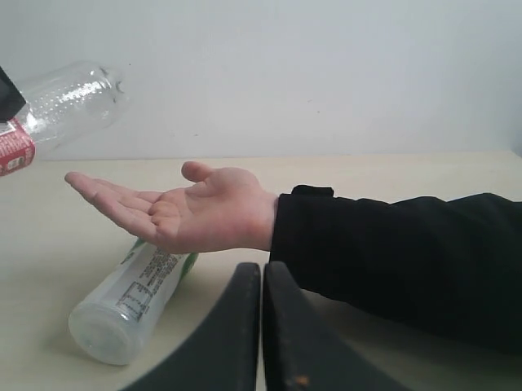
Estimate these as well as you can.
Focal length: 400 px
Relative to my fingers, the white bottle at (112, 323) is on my left.
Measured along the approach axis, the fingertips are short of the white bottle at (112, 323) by 14.8 centimeters.
